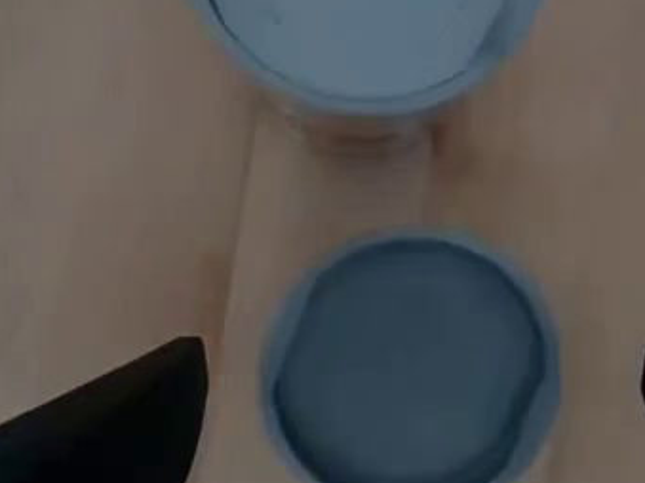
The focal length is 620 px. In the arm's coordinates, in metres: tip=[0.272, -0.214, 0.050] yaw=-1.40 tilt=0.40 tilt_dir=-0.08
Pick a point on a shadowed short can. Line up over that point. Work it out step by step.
Shadowed short can: pixel (408, 375)
Going straight down, the gripper lands at: (408, 353)
Error right in the picture ≈ 0.000 m
Error up in the picture ≈ -0.005 m
Picture right, in the arm's axes = (cos(yaw), sin(yaw)) = (cos(-1.40), sin(-1.40)) = (0.170, -0.985)
Picture up, in the arm's axes = (-sin(yaw), cos(yaw)) = (0.985, 0.170)
Move = error right · picture right + error up · picture up = 0.000 · (0.170, -0.985) + (-0.005) · (0.985, 0.170) = (-0.005, -0.001) m
Target = tip + move = (0.272, -0.214) + (-0.005, -0.001) = (0.267, -0.215) m
Distance to move = √((-0.005)² + (-0.001)²) = 0.005 m
Already lined up (within 0.02 m)? 0.005 < 0.02, so yes
